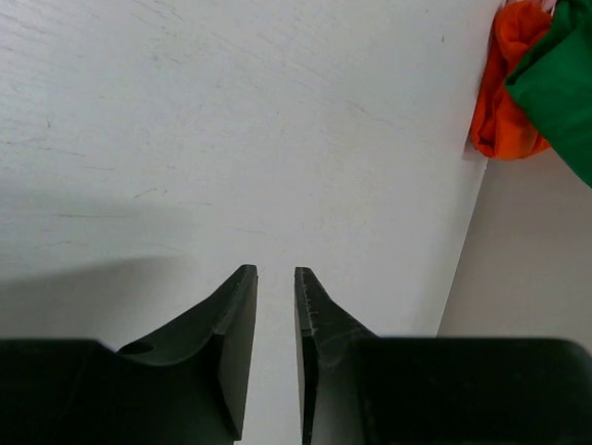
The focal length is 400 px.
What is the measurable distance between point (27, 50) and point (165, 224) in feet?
0.27

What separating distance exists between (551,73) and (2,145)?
1.937ft

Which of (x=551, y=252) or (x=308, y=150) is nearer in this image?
(x=308, y=150)

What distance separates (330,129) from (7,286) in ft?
0.66

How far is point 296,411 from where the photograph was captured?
13.28 inches

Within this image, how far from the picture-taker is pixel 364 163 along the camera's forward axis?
321 millimetres

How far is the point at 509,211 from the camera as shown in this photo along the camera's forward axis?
73.6cm

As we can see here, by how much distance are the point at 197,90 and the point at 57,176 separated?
0.07 metres

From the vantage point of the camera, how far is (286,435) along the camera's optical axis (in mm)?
335

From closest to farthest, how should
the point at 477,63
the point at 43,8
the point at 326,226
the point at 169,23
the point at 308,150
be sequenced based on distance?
the point at 43,8
the point at 169,23
the point at 308,150
the point at 326,226
the point at 477,63

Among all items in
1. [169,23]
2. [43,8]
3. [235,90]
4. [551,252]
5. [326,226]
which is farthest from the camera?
[551,252]

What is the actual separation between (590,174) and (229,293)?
1.921ft

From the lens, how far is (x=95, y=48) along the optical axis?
0.14 m

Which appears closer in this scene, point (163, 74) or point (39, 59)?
point (39, 59)

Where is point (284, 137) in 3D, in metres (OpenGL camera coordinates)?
(-0.006, 0.048, -0.231)

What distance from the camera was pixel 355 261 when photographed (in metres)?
0.35

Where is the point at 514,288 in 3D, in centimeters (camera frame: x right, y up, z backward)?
(39.9, -12.1, -72.9)

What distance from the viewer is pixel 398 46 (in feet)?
1.05

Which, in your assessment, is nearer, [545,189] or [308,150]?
[308,150]

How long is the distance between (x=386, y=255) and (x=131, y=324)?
29.2 centimetres

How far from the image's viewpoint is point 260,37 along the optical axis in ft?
0.64

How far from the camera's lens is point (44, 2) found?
12.0cm

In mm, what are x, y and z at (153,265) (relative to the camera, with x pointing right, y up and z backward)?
(-64, -19, -178)
